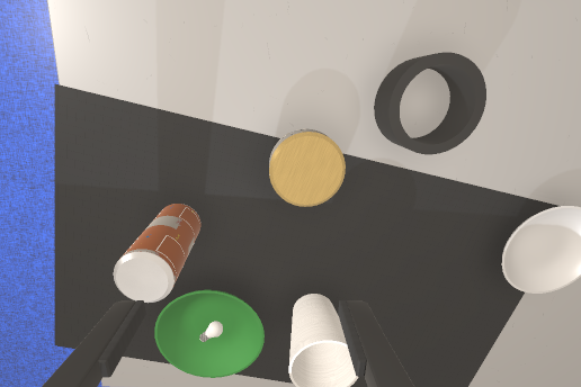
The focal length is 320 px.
Looking at the cup at (x=320, y=359) and the bowl at (x=211, y=352), the one closer to the robot's fingers is the cup.
Measured against the claw, the bulb at (x=212, y=331) lies left.
Distance from the fingertips to the can at (x=306, y=168): ten inches.
To bring the tool in line with the surface at (x=367, y=271), nudge it right.
Relative to my fingers, the can at (x=158, y=254) is on my left.
Straight-line range from the fingertips to the roll of tape at (x=458, y=109): fourteen inches.
